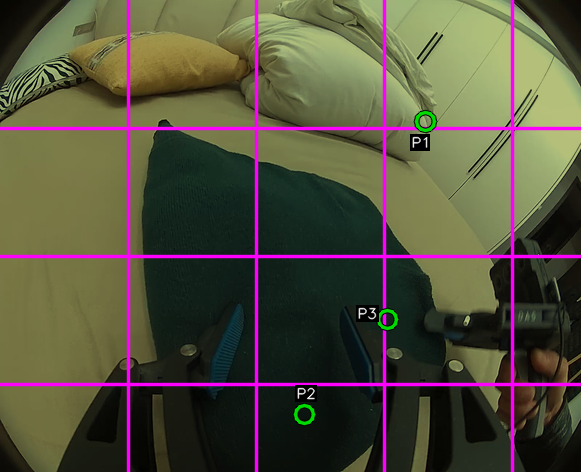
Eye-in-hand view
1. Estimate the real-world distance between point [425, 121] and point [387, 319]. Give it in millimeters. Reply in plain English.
The estimated distance from point [387, 319] to point [425, 121] is 640 millimetres.
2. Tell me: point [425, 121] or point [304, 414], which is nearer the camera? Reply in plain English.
Between point [425, 121] and point [304, 414], the one that comes first in depth is point [304, 414].
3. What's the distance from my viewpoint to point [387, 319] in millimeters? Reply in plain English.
Along the camera's viewing axis, point [387, 319] is 173 millimetres out.
